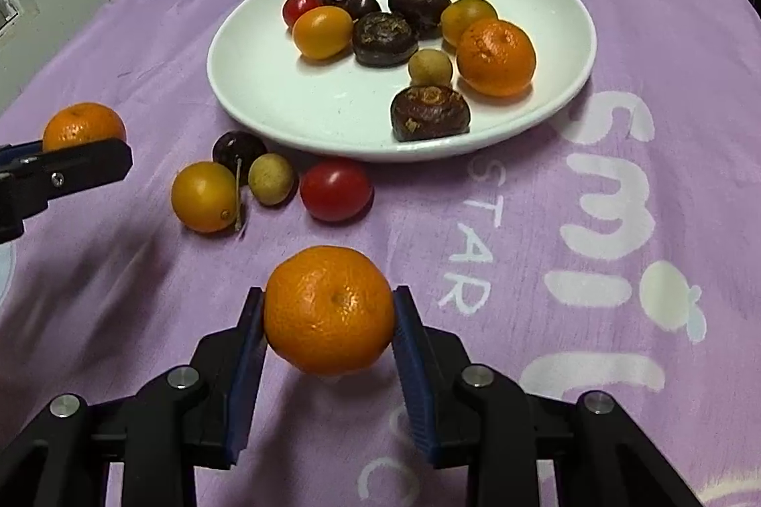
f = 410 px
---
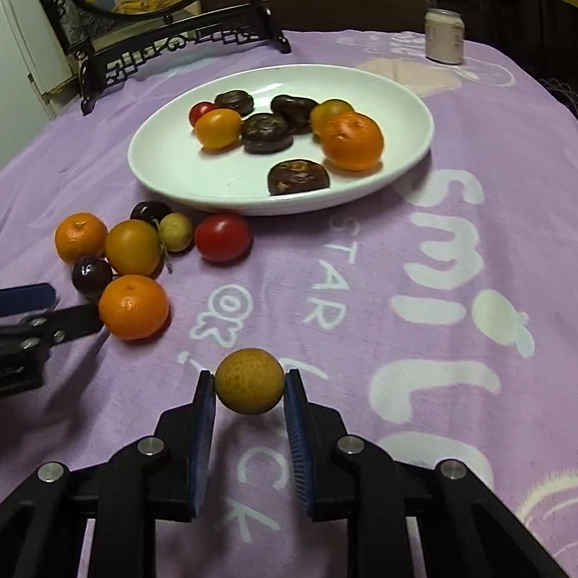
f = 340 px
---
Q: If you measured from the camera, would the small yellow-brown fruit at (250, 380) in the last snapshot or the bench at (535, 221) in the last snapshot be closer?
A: the small yellow-brown fruit
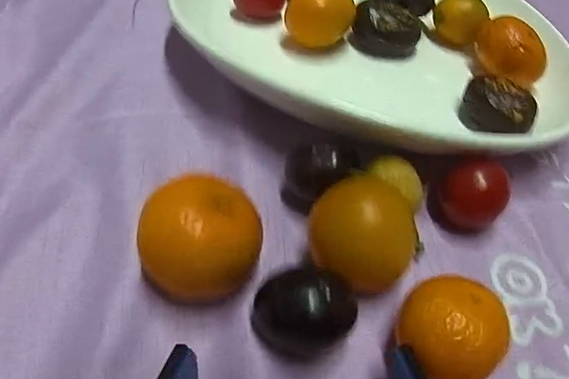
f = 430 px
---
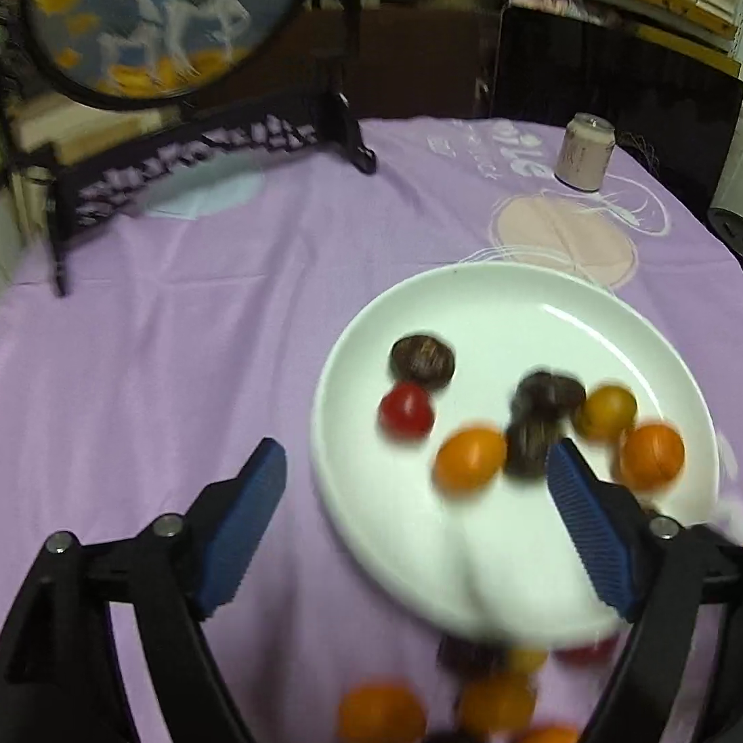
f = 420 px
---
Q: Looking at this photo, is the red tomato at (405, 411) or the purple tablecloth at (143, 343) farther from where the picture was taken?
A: the purple tablecloth
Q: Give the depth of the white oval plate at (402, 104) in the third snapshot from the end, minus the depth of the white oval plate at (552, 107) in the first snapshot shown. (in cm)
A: 8.2 centimetres
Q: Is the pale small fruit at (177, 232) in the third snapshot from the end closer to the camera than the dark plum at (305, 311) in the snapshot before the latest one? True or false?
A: false
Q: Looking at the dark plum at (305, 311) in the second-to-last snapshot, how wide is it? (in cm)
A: 3.0 centimetres
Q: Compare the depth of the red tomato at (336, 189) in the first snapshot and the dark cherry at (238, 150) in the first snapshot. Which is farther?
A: the dark cherry
